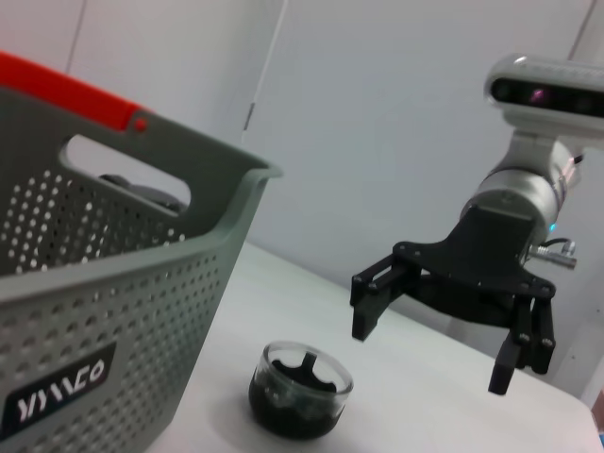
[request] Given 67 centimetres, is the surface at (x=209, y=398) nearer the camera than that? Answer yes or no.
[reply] yes
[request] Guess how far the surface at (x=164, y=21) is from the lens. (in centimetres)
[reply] 62.3
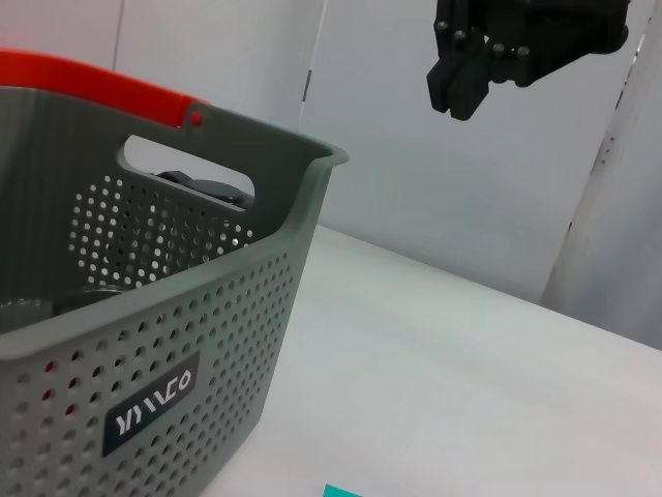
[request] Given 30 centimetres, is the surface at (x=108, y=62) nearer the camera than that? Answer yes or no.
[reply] no
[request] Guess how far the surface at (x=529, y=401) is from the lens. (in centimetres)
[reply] 56.7
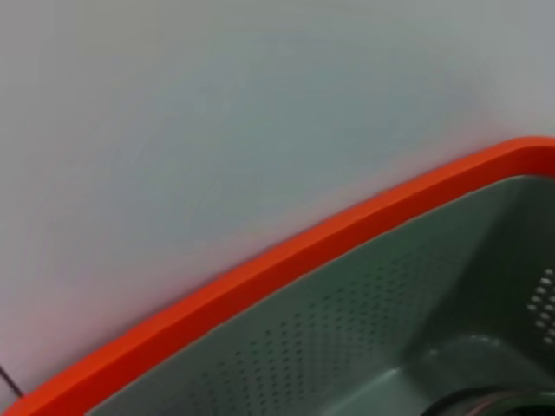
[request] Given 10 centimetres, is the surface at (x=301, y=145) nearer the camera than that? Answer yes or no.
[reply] no
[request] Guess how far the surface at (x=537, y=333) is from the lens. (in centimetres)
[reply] 40.1
